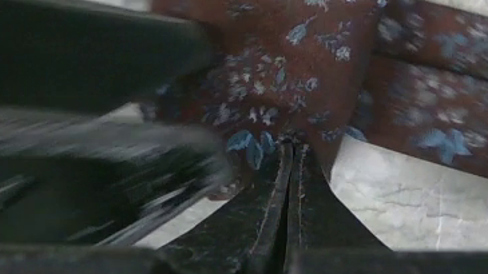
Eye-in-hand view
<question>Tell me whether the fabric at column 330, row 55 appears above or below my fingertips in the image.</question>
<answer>The fabric at column 330, row 55 appears above the fingertips in the image.</answer>
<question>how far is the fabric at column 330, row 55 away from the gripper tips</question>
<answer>My estimate: 3.1 cm.</answer>
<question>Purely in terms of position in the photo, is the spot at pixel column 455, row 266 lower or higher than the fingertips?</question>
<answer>In the photo, the spot at pixel column 455, row 266 appears lower than the fingertips.</answer>
